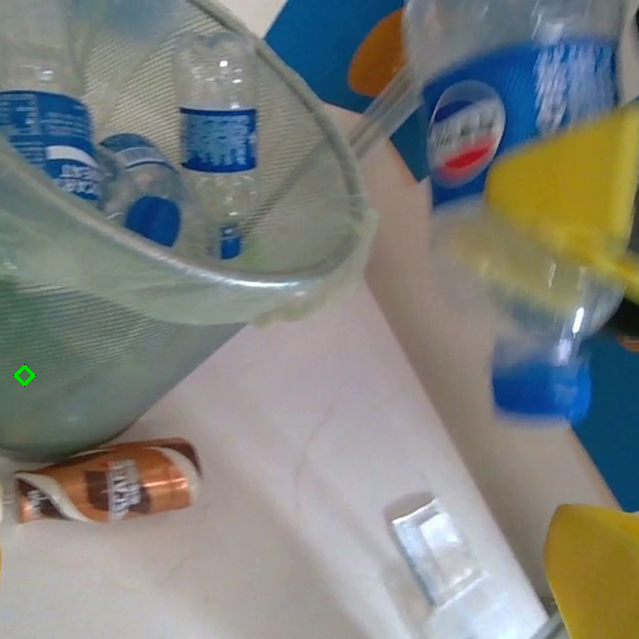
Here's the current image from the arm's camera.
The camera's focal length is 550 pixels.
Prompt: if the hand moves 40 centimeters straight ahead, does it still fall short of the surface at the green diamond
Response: no

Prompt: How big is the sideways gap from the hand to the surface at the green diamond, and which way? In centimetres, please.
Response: left 14.1 centimeters

